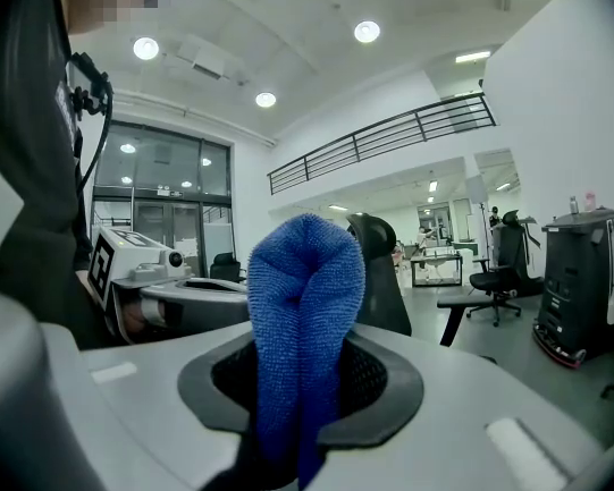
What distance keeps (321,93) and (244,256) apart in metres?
5.120

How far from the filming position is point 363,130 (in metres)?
3.427

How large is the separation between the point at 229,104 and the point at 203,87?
905mm

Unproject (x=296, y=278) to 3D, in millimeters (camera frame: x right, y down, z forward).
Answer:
(-5, 16, 81)

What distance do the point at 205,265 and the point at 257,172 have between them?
3253mm

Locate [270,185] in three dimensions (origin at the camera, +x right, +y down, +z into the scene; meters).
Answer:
(-1.234, -2.036, 5.512)

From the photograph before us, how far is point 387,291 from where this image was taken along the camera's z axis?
664 mm

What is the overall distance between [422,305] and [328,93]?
5387 mm

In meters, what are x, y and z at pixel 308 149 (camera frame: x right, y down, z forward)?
(0.038, -2.762, 4.470)

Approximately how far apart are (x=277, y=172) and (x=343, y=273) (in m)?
5.811

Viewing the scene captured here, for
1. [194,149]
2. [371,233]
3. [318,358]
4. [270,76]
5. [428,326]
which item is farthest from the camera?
[194,149]

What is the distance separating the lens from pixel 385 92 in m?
3.003

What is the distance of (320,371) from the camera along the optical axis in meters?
0.069

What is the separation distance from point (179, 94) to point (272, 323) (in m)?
5.702

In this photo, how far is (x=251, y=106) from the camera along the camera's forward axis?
3.909 m

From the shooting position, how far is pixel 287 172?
5027 mm

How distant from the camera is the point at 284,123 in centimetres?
471.6

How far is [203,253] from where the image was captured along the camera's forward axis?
4079mm

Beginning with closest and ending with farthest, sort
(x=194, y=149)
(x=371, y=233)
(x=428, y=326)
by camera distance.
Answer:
1. (x=371, y=233)
2. (x=428, y=326)
3. (x=194, y=149)

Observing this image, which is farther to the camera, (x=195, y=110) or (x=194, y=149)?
(x=194, y=149)

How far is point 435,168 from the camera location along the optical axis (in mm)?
2906

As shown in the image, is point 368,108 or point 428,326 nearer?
point 428,326
